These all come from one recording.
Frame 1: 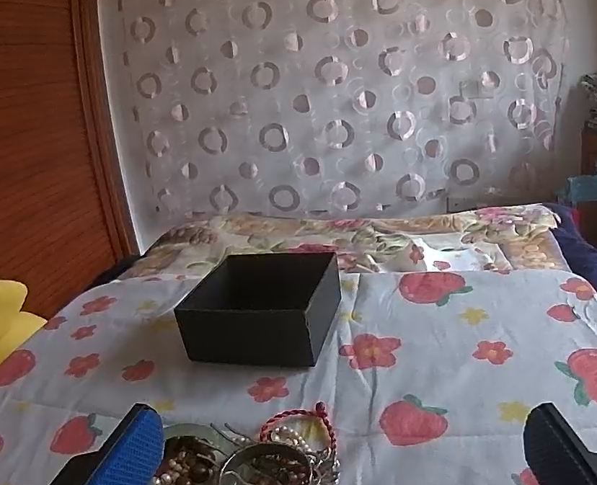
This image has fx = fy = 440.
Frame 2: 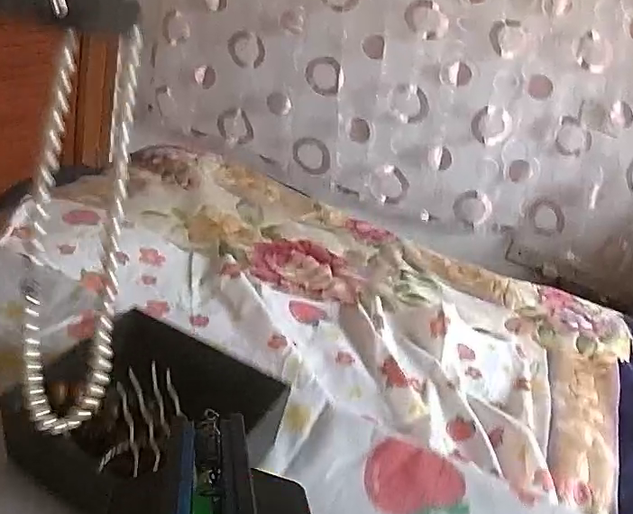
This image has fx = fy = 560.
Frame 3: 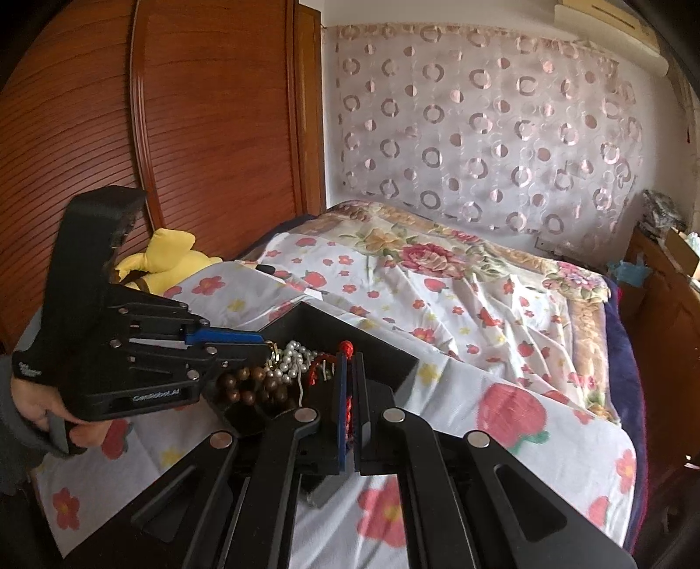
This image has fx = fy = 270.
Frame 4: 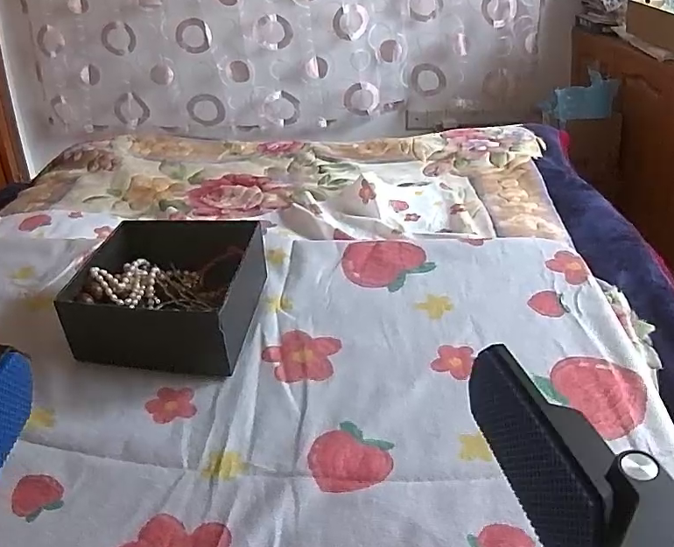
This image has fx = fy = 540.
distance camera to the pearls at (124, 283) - 41.0cm
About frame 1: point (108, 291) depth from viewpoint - 61.1cm
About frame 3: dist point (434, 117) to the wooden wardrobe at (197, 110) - 150.3cm
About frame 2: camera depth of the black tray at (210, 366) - 35.7cm
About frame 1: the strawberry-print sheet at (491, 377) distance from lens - 32.3cm
